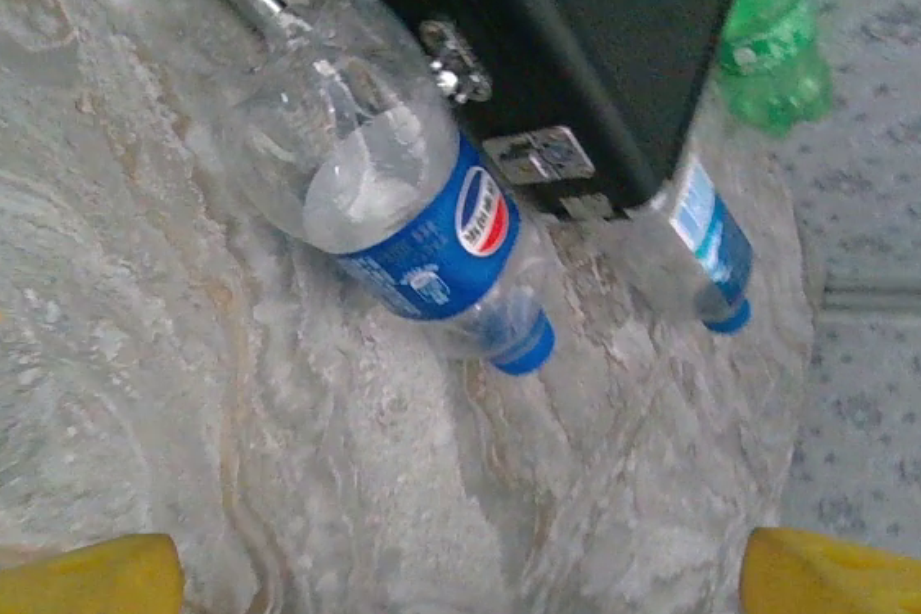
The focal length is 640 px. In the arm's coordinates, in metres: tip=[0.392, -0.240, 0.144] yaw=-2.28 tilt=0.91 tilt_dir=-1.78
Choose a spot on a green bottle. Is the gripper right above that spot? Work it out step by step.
Green bottle: at (771, 38)
Spot straight below the gripper: (118, 436)
Error right in the picture ≈ 0.362 m
Error up in the picture ≈ 0.194 m
Picture right, in the arm's axes = (cos(yaw), sin(yaw)) = (cos(-2.28), sin(-2.28)) = (-0.651, -0.759)
Picture up, in the arm's axes = (-sin(yaw), cos(yaw)) = (0.759, -0.651)
Move = error right × picture right + error up × picture up = 0.362 × (-0.651, -0.759) + 0.194 × (0.759, -0.651) = (-0.088, -0.401) m
Goal = tip + move = (0.392, -0.240) + (-0.088, -0.401) = (0.304, -0.641) m
Distance to move = √((-0.088)² + (-0.401)²) = 0.411 m
Lined up (within 0.02 m)? 0.411 ≥ 0.02, so no
